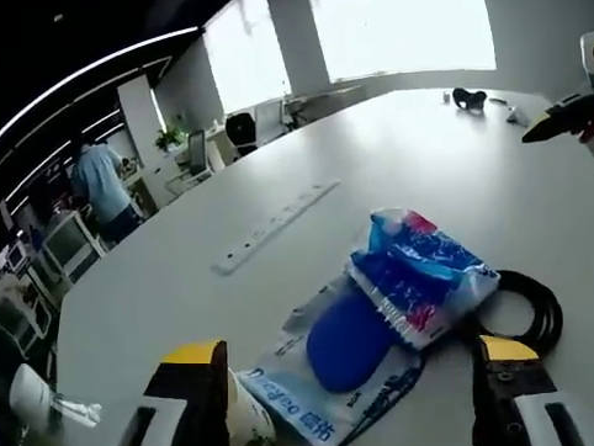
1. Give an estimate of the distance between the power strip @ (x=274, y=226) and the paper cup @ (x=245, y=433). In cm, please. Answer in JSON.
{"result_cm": 35.7}
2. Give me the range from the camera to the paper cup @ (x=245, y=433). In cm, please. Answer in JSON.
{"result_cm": 12.0}
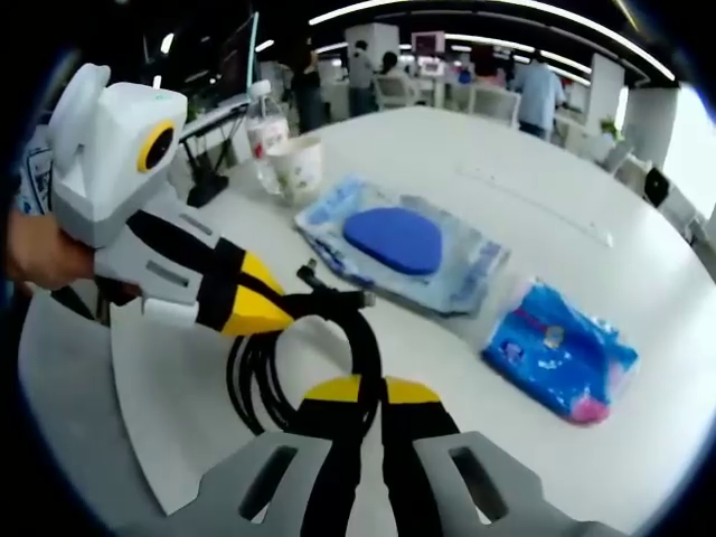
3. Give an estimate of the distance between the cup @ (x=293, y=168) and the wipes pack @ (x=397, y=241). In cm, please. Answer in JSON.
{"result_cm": 15.1}
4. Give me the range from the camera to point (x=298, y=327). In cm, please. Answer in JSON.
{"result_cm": 18.1}
